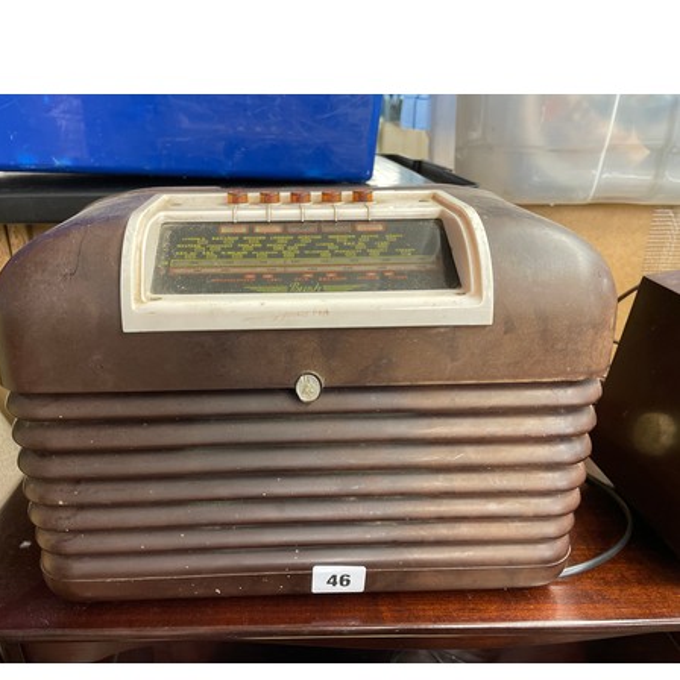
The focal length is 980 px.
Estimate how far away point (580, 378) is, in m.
0.530
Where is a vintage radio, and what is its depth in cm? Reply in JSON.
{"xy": [301, 390], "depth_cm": 52.3}
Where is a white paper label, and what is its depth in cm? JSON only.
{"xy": [337, 579], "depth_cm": 56.9}
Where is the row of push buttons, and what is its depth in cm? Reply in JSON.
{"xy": [299, 196], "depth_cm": 57.0}
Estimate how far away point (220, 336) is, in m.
0.511
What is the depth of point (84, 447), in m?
0.529
